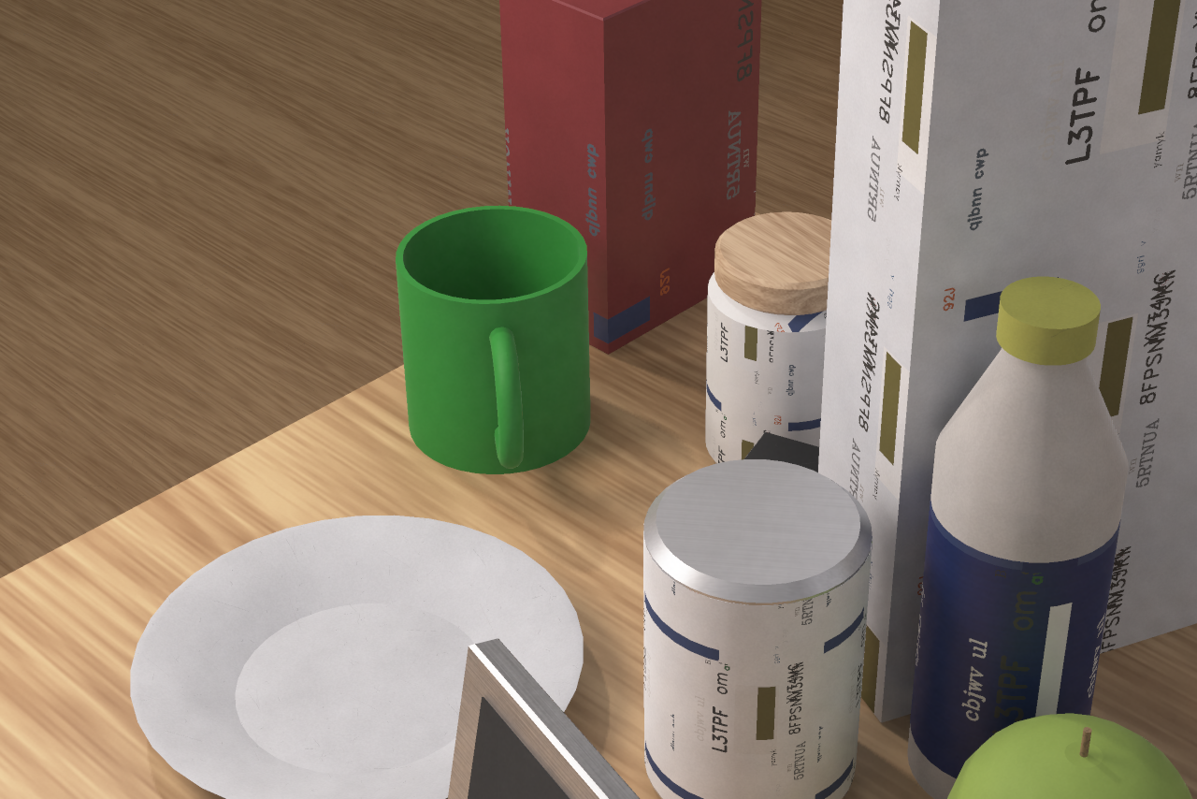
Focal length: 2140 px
- Longest side of the mug — how long?
- 0.115 m.
- How wide does the mug measure?
- 0.077 m.
- Can you tell me which is farther away, the mug or the can?
- The mug.
- The bottle or the jar: which one is farther away from the camera?
- The jar.
